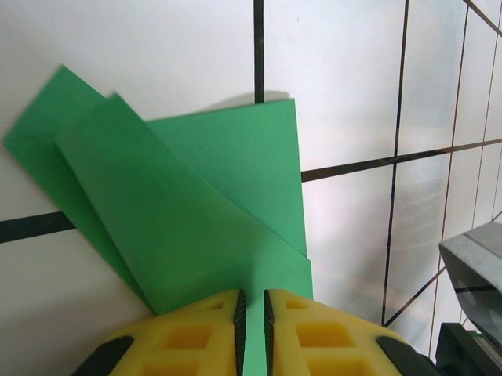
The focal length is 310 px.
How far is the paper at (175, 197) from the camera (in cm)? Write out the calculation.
Real size ~ 5.2 cm
Opposite edges: (121, 276), (236, 109)
Apparent size = sqrt((236 - 121)**2 + (276 - 109)**2) = 203 px
Distance = focal length * real size / apparent size = 310 * 5.2 / 203 = 7.9 cm
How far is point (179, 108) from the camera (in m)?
0.075
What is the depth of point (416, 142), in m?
0.181
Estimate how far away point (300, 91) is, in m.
0.105
